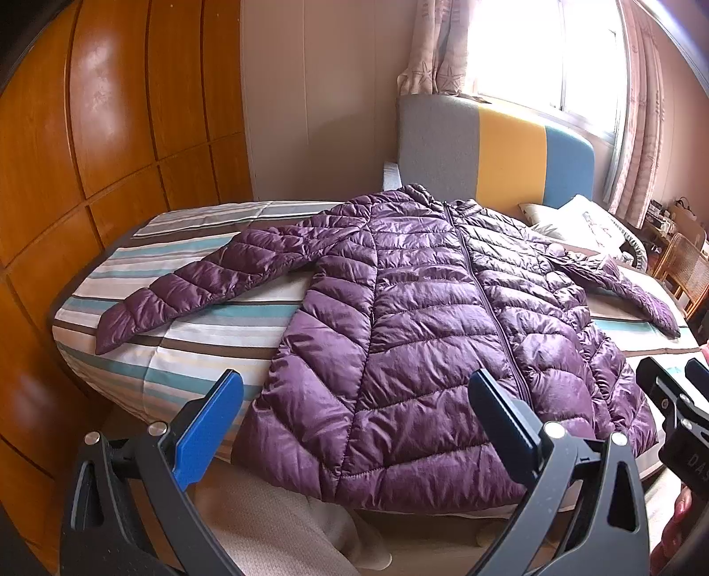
<question>Determine the distance from the striped table cover at 186,350 to the purple quilted puffer jacket at 426,328.
1) 78.3in 2) 41.4in 3) 11.6in 4) 21.9in</question>
<answer>3)</answer>
<question>What is the distance between the camera and the striped table cover at 186,350?
1) 6.0in 2) 11.8in</question>
<answer>2)</answer>
<question>What's the as-the-crow-flies distance from the spot at 170,393 to the spot at 463,177?
1) 129.4in 2) 81.5in 3) 32.3in 4) 51.3in</question>
<answer>4)</answer>
<question>If I drew a straight line from the spot at 359,149 to the spot at 177,188, how long would it be?
1) 40.9in 2) 19.9in</question>
<answer>1)</answer>
<question>Check if the spot at 187,138 is closer to camera than the spot at 451,342.
1) No 2) Yes</question>
<answer>1)</answer>
<question>the depth at the purple quilted puffer jacket at 426,328?
1) 1.6in 2) 5.8in 3) 11.0in 4) 3.1in</question>
<answer>3)</answer>
<question>Tell me if the spot at 463,177 is farther away than the spot at 170,393.
1) Yes 2) No</question>
<answer>1)</answer>
<question>What is the direct line distance between the spot at 187,138 and the spot at 374,73?
1) 19.3in 2) 41.8in</question>
<answer>2)</answer>
